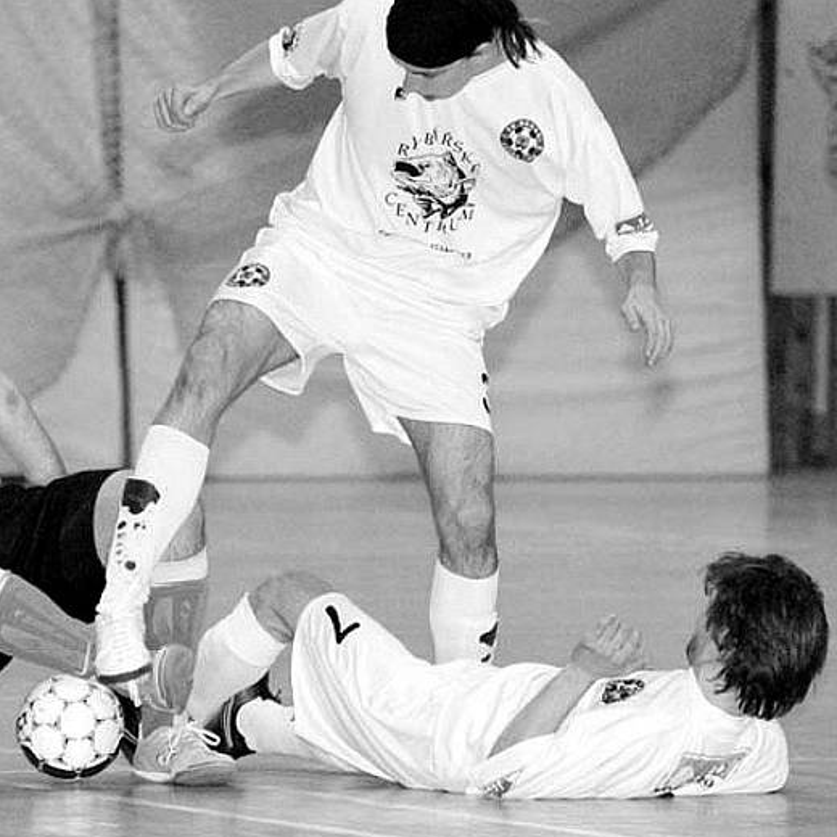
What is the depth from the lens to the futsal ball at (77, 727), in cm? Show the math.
Opposite edges: (14, 728), (126, 729)
True size parallel to the image plane ≈ 23.2 cm
Size in pixels = √((126 − 14)² + (729 − 728)²) = 112 px
Focal length ≈ 5440 px
Distance = focal length × true size ÷ size in pixels = 5440 × 23.2 ÷ 112 = 1126.9 cm
